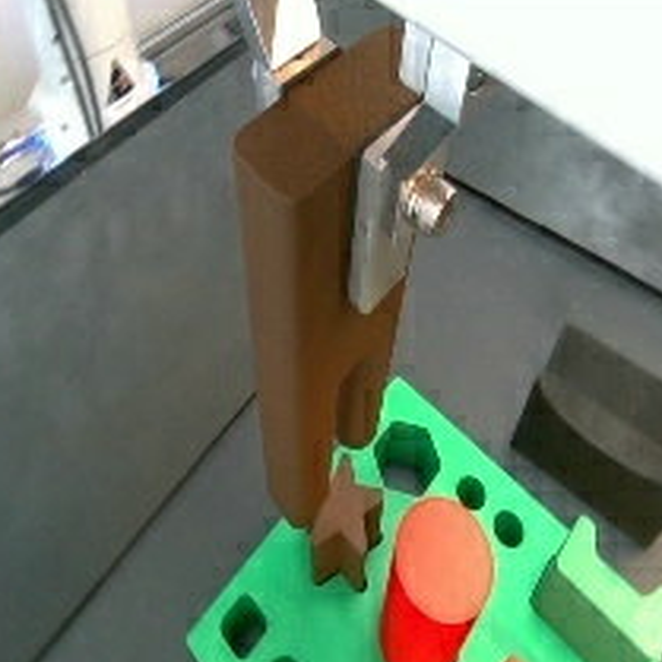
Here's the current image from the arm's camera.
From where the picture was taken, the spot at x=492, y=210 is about 63 cm away.
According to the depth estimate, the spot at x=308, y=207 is 12 cm from the camera.
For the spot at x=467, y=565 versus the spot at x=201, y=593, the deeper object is the spot at x=201, y=593.
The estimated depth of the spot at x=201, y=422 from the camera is 44 cm.
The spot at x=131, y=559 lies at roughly 40 cm from the camera.
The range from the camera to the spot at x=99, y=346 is 39 cm.
